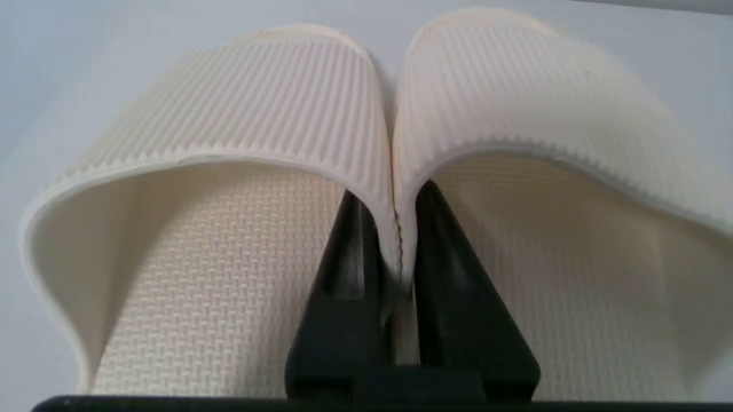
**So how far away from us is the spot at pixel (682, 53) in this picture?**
around 7.7 in

